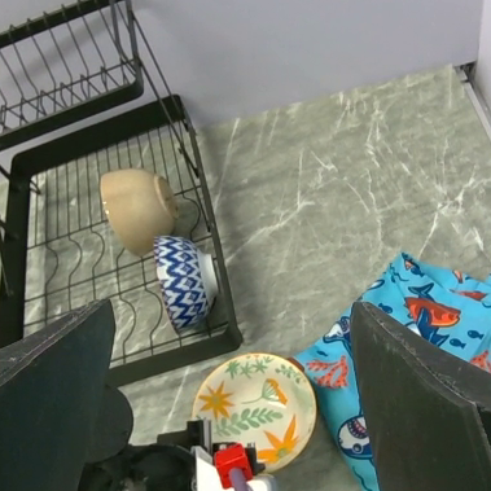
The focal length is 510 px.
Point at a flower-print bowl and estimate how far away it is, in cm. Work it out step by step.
Pixel: (258, 403)
Endpoints: (208, 377), (311, 435)
Size in the image = sqrt((311 - 208)**2 + (435 - 377)**2) = 118 px
Real size ~ 11.9 cm
Distance from the camera = focal length * real size / size in the image = 510 * 11.9 / 118 = 51.4 cm
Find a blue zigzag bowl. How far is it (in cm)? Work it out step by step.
Pixel: (187, 274)
Endpoints: (177, 237), (198, 323)
Size in the image = sqrt((198 - 177)**2 + (323 - 237)**2) = 89 px
Real size ~ 9.6 cm
Distance from the camera = focal length * real size / size in the image = 510 * 9.6 / 89 = 55.0 cm
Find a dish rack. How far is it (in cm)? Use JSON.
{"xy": [69, 66], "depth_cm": 70.2}
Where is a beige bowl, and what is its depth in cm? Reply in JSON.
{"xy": [137, 198], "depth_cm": 61.5}
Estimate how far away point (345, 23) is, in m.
0.680
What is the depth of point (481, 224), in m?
0.595
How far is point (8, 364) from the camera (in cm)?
9.3
